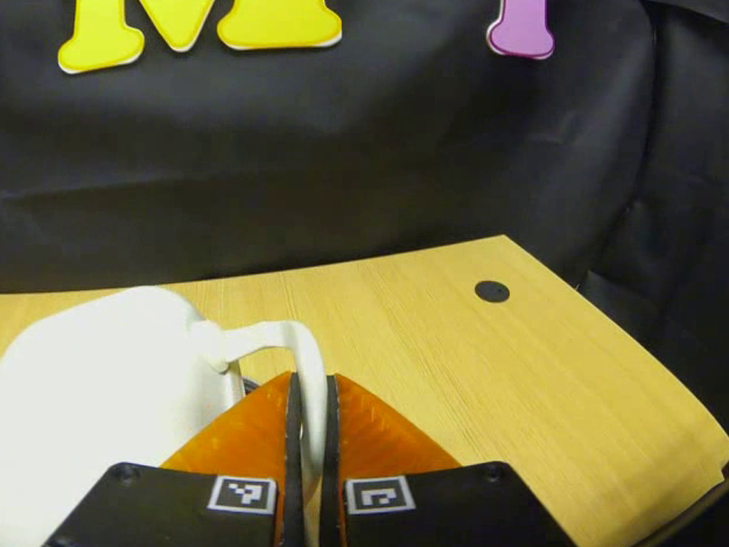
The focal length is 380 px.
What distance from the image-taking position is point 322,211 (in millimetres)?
499

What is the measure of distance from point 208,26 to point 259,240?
1.061 feet

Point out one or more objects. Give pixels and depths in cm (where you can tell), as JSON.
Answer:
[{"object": "wooden table", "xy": [510, 380], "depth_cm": 38.9}, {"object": "small white suitcase", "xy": [78, 416]}]

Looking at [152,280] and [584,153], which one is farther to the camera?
[584,153]

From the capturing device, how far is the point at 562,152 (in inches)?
22.95

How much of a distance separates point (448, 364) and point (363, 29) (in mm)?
456

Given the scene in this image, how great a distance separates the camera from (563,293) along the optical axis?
52.1 centimetres

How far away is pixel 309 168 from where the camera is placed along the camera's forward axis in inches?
17.64

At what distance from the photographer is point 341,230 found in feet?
1.74

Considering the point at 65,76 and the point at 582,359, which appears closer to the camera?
the point at 65,76

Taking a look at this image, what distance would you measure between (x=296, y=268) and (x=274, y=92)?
289 mm

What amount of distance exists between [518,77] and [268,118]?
386mm

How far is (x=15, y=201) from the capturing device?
0.32m

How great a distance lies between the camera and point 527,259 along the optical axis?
597mm

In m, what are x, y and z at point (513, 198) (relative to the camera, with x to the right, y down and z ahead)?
(0.272, -0.143, 0.622)

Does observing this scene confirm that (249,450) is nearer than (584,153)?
Yes

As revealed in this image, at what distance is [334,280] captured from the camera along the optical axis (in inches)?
20.92

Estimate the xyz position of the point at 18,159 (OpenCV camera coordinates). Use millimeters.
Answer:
(-428, -144, 292)
